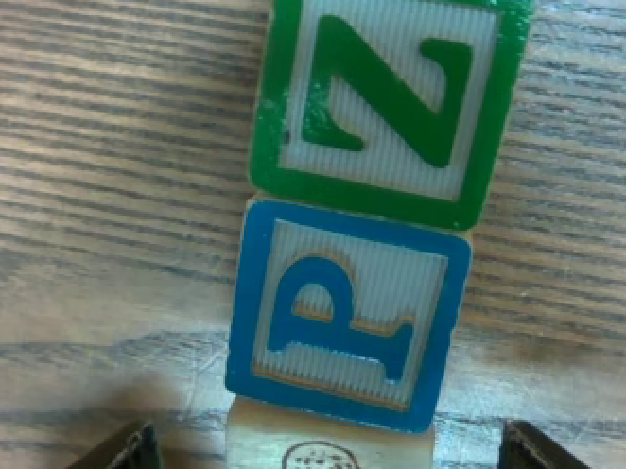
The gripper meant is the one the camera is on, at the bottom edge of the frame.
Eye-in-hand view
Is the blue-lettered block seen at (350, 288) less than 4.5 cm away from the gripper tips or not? Yes.
